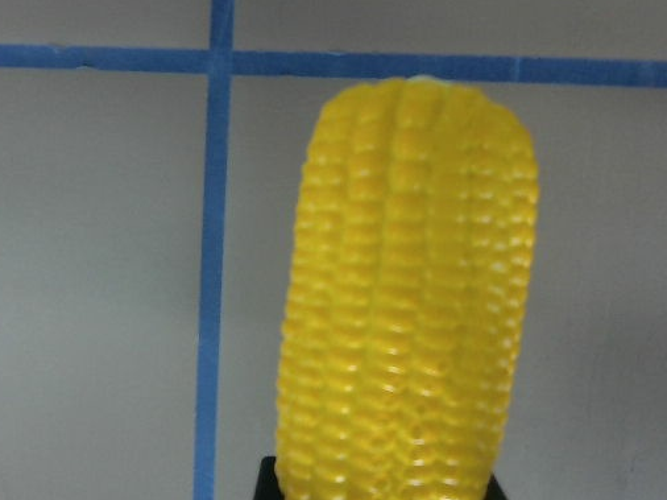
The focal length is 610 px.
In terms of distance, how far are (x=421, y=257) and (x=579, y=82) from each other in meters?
0.15

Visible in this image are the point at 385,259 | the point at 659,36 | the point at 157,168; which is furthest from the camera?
the point at 157,168

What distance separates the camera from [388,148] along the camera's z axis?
0.12 metres

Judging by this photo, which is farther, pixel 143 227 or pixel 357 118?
pixel 143 227

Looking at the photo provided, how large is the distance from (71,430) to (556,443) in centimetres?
20.7

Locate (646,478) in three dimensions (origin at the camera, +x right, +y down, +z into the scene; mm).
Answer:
(121, 88, 234)

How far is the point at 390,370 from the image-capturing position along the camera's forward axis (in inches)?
4.47

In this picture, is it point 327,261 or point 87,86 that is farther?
point 87,86

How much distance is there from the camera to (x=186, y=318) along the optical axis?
10.08 inches

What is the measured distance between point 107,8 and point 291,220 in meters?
0.12

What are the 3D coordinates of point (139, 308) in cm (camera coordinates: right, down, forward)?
(-8.3, 2.5, 25.9)

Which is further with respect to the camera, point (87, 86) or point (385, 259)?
point (87, 86)

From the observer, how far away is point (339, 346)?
0.380 feet

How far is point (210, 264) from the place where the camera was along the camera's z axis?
25.3 cm

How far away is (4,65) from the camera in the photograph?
0.26 metres

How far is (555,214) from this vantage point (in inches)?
9.12

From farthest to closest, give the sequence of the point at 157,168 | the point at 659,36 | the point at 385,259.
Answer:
the point at 157,168 > the point at 659,36 > the point at 385,259

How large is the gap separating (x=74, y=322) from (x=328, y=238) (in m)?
0.19

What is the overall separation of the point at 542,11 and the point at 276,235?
0.428ft

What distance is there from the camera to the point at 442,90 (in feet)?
0.39

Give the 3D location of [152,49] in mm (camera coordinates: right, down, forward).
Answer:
(-74, -81, 249)

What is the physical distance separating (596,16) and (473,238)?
0.15 meters

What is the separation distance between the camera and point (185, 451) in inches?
10.26
